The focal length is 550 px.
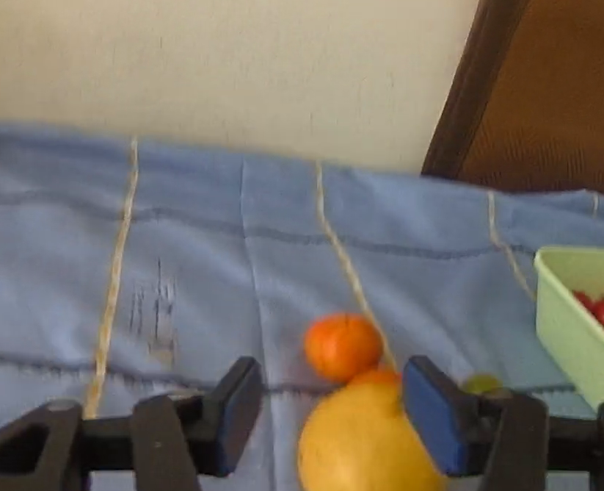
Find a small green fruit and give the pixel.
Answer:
(483, 384)

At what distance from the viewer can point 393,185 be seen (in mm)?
483

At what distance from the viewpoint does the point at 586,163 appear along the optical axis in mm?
513

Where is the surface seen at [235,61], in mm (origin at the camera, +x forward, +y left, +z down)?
(434, 56, -152)

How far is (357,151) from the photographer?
1.623 feet

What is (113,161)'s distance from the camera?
43.0 cm

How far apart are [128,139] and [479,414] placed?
399 mm

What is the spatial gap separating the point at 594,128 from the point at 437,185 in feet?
0.614

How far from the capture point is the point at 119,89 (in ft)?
1.413

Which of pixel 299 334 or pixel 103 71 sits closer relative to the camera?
pixel 299 334

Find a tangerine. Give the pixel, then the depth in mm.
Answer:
[343,346], 266 mm

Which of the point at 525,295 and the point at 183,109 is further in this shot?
the point at 183,109

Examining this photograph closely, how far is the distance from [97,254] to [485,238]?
1.060 feet

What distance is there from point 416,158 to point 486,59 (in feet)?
0.383

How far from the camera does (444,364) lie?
1.011ft

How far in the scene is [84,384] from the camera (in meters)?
0.238

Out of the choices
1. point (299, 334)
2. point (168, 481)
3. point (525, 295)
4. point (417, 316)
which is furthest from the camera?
point (525, 295)

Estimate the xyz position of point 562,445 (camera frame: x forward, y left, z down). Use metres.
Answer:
(0.088, -0.047, 0.037)

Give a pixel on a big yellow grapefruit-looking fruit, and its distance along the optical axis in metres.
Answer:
(362,464), 0.186 metres

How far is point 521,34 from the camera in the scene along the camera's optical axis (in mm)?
424
